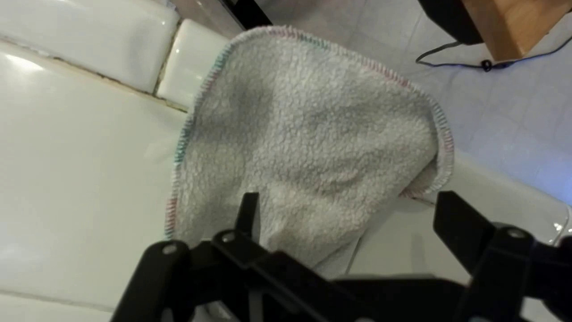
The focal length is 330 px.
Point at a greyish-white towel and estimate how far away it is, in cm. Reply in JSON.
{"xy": [309, 130], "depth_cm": 16.8}
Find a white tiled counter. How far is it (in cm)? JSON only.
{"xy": [84, 188], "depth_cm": 15.5}
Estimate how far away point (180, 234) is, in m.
0.17
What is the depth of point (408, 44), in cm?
114.0
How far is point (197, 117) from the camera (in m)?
0.15
